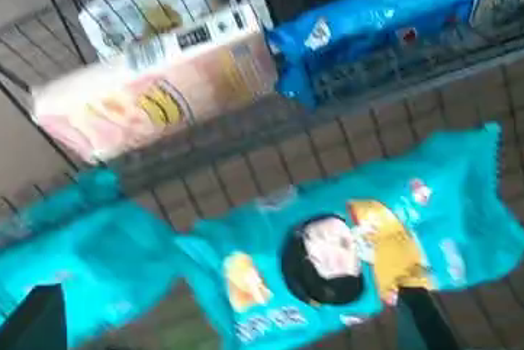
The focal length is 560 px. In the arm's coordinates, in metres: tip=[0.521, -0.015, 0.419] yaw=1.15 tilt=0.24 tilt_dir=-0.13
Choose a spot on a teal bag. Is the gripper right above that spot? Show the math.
Teal bag: at (304, 262)
Going straight down, the gripper lands at: (228, 63)
Error right in the picture ≈ 0.023 m
Error up in the picture ≈ -0.016 m
Picture right, in the arm's axes = (cos(yaw), sin(yaw)) = (cos(1.15), sin(1.15)) = (0.408, 0.913)
Picture up, in the arm's axes = (-sin(yaw), cos(yaw)) = (-0.913, 0.408)
Move = error right × picture right + error up × picture up = 0.023 × (0.408, 0.913) + (-0.016) × (-0.913, 0.408) = (0.024, 0.014) m
New position = tip + move = (0.521, -0.015) + (0.024, 0.014) = (0.545, -0.001) m
Length of the move = √(0.024² + 0.014²) = 0.028 m
Lined up (within 0.02 m)? 0.028 ≥ 0.02, so no
